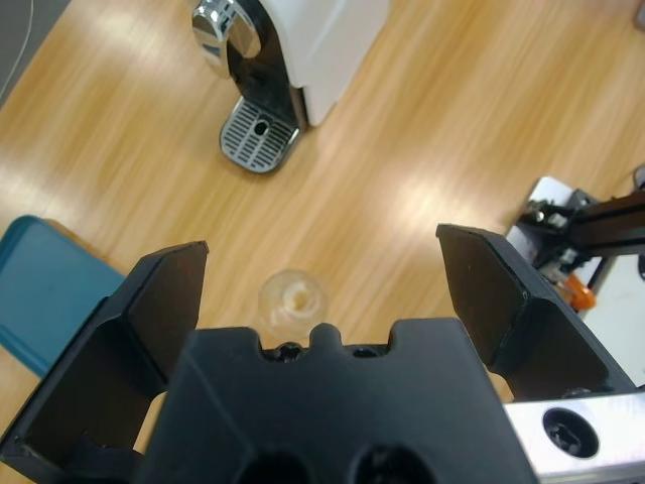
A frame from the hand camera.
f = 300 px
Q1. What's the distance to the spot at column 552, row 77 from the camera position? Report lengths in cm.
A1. 38.0 centimeters.

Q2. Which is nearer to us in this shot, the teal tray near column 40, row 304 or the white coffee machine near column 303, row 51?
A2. The white coffee machine.

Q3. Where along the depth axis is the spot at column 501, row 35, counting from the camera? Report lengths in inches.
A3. 15.1 inches.

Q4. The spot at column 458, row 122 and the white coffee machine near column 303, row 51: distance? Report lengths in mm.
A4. 227 millimeters.

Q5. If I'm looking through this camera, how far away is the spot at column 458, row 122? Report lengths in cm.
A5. 38.2 centimeters.

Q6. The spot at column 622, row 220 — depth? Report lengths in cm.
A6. 26.3 centimeters.

